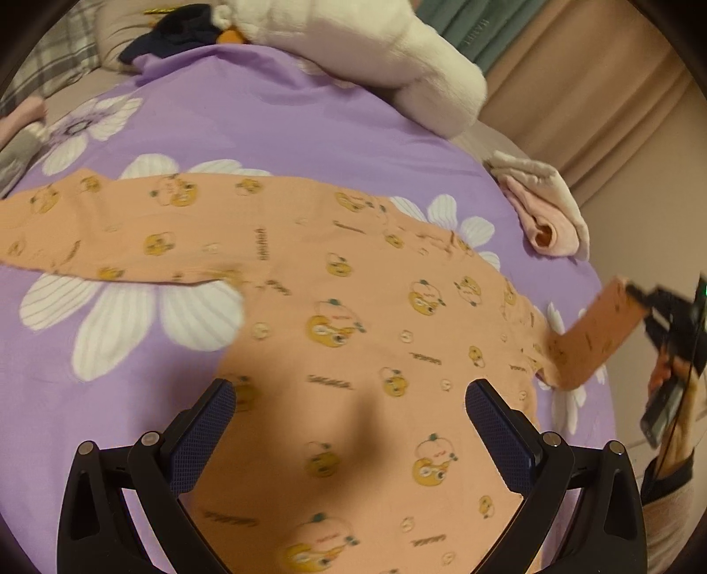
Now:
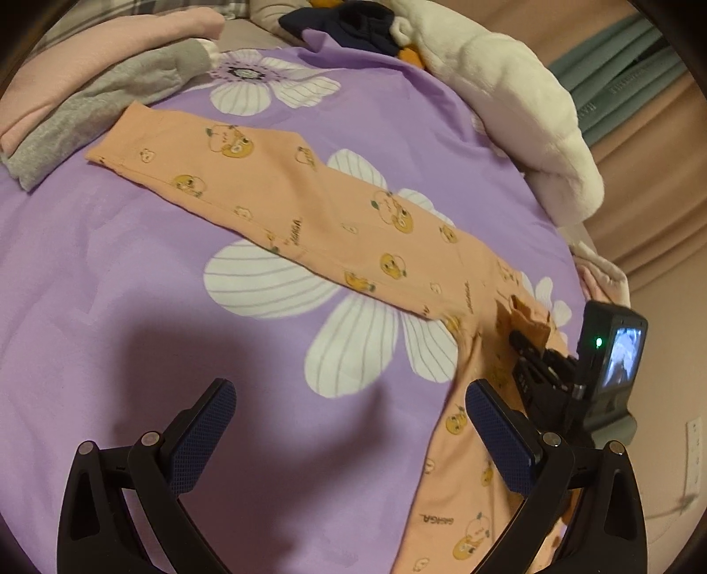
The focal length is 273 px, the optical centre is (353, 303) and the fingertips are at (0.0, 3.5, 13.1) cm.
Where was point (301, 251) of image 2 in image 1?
[69, 266]
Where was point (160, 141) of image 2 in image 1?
[5, 225]
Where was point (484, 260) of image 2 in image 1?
[309, 197]
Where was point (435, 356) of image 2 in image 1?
[205, 321]
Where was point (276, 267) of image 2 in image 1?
[60, 285]
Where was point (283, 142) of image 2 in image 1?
[76, 180]
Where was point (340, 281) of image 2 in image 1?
[97, 277]
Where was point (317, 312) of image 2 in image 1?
[82, 309]
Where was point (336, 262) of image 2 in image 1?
[94, 263]
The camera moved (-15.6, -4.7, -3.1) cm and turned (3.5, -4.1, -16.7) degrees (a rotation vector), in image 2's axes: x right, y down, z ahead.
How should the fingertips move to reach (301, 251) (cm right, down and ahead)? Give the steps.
Same point in image 1: (69, 266)
Lens distortion: too large to triangulate
Estimated depth: about 17.3 cm
Right of the camera = (x - centre x) * depth / focal length = (301 - 353) * 17.3 / 273 = -3.3 cm
Down from the camera = (y - centre y) * depth / focal length = (251 - 303) * 17.3 / 273 = -3.3 cm
Offset = (right, down, depth) - fingertips = (-3.3, -3.3, 17.3) - (0.0, 3.5, 13.1) = (-3.3, -6.8, 4.2) cm
Between the fingers? no
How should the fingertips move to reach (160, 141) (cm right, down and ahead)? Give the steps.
Same point in image 1: (5, 225)
Lens distortion: too large to triangulate
Estimated depth: about 13.5 cm
Right of the camera: about -14.1 cm
Down from the camera: about -11.8 cm
Offset = (right, down, depth) - fingertips = (-14.1, -11.8, 13.5) - (0.0, 3.5, 13.1) = (-14.1, -15.3, 0.4) cm
Between the fingers? no
